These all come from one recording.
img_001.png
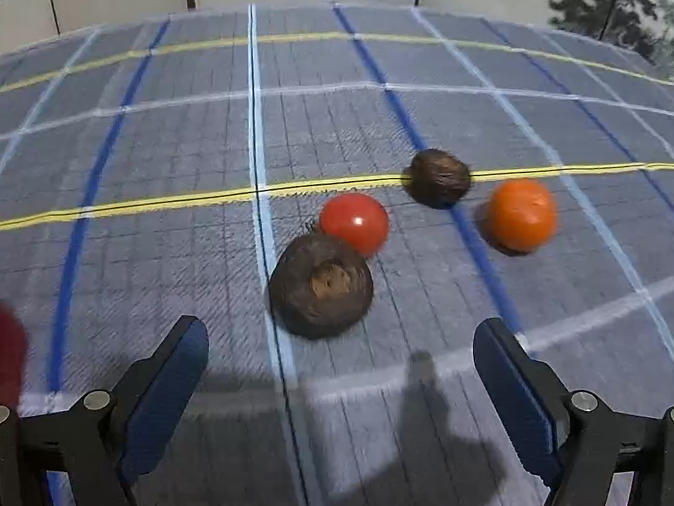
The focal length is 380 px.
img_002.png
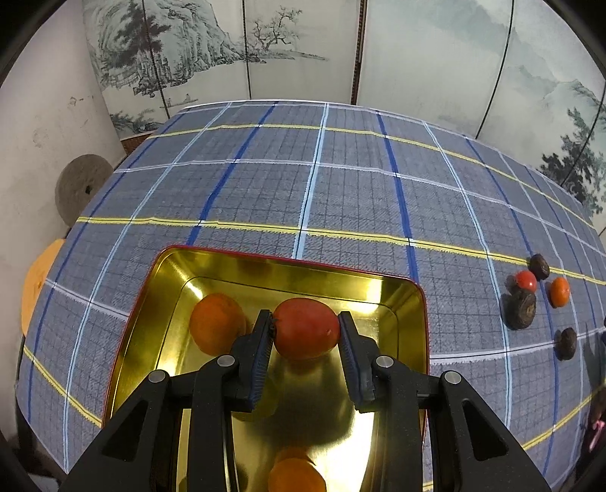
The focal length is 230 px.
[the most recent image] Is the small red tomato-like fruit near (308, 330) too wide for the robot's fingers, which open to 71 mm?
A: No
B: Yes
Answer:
A: No
